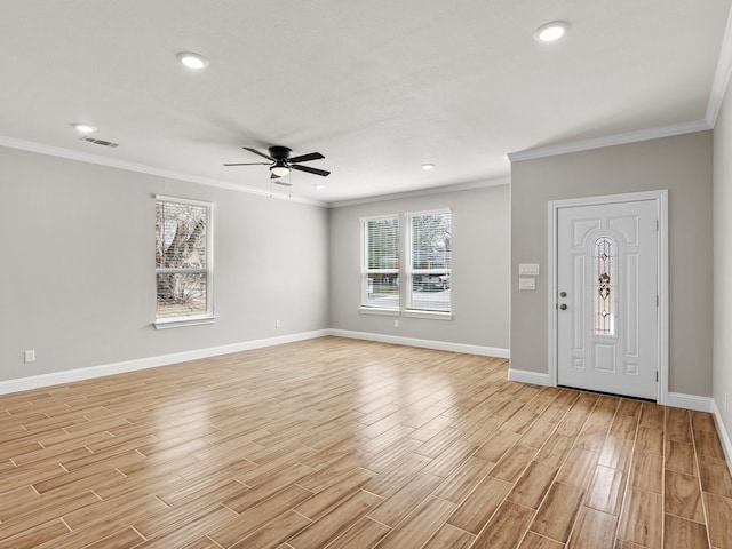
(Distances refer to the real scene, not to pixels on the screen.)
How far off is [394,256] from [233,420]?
462cm

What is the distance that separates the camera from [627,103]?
137 inches

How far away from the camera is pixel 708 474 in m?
2.63

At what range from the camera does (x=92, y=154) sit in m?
5.00

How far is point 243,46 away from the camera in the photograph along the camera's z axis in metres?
2.57

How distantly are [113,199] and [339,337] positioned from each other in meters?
4.56

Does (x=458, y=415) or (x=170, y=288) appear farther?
(x=170, y=288)

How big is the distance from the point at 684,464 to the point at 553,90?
9.45 feet

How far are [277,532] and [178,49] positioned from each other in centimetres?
290

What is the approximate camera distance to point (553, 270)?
4.67 m

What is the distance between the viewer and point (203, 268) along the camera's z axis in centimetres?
629

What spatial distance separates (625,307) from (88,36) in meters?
5.06

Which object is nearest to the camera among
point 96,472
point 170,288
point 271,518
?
point 271,518

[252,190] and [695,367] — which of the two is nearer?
[695,367]

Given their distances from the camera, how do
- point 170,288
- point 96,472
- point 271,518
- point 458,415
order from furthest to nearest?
point 170,288 → point 458,415 → point 96,472 → point 271,518

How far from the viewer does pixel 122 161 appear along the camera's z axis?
5289 mm

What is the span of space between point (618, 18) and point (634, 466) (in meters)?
2.82

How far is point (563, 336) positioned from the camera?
4.61 metres

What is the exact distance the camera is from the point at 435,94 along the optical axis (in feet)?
10.9

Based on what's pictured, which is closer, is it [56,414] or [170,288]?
[56,414]

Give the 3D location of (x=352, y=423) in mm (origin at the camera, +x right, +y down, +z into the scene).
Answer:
(-114, 1293, 3523)

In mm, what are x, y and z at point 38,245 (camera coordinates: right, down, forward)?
(-3745, -333, 4648)

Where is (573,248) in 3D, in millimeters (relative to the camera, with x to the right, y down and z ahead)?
(2330, -289, 4566)
